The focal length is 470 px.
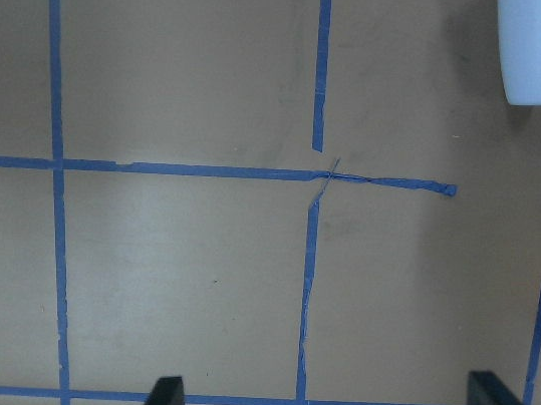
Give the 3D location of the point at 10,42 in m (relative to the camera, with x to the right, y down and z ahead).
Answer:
(-0.237, -0.146, 0.437)

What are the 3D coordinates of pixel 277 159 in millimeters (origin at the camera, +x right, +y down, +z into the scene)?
(7, -40, 444)

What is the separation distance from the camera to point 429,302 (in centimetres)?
45.9

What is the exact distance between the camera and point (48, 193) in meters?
0.455

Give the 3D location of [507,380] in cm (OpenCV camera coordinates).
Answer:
(24.6, 18.5, 46.8)

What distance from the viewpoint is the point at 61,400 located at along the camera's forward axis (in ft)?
1.595

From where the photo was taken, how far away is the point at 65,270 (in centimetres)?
46.5

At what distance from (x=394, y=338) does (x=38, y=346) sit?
14.27 inches

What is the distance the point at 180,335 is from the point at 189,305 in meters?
0.034

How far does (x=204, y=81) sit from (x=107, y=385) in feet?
1.058

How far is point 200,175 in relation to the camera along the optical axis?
17.66 inches

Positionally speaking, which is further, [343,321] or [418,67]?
[343,321]

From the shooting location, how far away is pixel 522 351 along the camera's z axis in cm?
46.3

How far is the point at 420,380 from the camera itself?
47.1 centimetres

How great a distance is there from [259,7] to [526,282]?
14.54 inches

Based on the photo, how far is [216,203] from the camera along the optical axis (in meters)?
0.452

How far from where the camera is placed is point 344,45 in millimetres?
429

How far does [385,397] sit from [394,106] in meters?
0.295

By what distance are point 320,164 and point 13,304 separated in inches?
13.22

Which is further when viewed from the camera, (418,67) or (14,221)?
(14,221)
